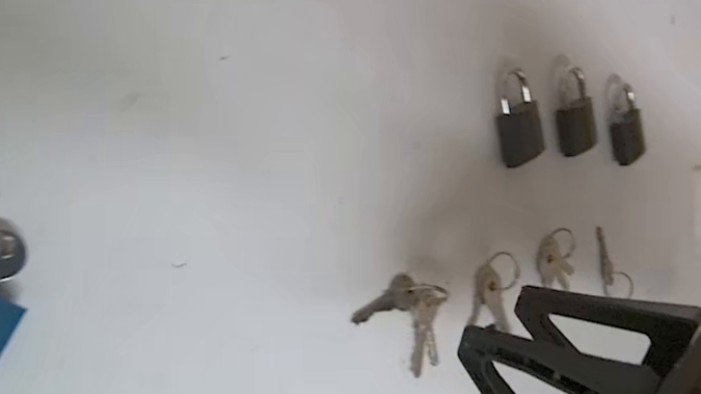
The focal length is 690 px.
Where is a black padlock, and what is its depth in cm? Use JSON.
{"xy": [627, 124], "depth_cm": 47.7}
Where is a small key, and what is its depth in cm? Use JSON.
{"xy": [399, 296], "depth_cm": 33.1}
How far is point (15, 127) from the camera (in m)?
0.211
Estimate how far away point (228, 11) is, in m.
0.263
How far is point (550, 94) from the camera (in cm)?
42.4
